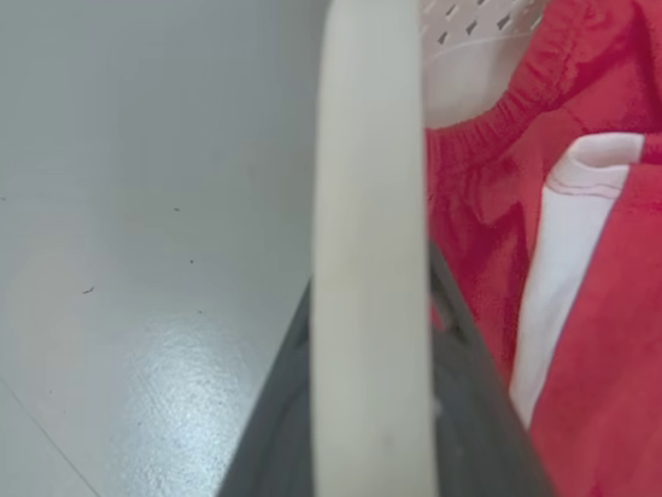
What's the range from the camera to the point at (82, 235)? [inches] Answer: Looking through the camera, the point at (82, 235) is about 8.0 inches away.
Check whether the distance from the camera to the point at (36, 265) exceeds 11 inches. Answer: nope
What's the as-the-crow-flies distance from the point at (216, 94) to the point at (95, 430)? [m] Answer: Measured point to point, the point at (216, 94) and the point at (95, 430) are 0.114 meters apart.
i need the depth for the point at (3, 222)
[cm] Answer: The camera is separated from the point at (3, 222) by 20.1 centimeters.
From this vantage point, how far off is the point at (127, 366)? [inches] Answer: Along the camera's viewing axis, the point at (127, 366) is 8.0 inches out.
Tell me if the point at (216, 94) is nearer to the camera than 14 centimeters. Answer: nope
